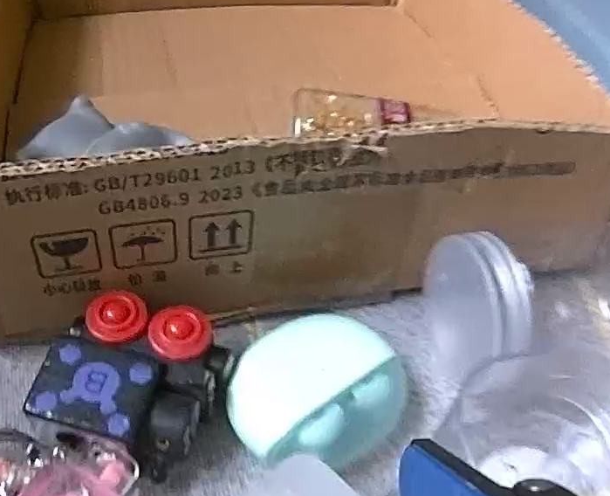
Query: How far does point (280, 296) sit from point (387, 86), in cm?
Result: Roughly 15.8 cm in a straight line.
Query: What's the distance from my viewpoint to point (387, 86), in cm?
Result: It's roughly 33.7 cm from the lens.
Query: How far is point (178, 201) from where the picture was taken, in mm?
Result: I'd say 187 mm.
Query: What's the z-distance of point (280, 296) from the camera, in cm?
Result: It's roughly 23.0 cm from the lens.
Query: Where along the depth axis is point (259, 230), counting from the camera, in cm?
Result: Estimated at 20.4 cm.
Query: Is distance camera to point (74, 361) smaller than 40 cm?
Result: Yes.
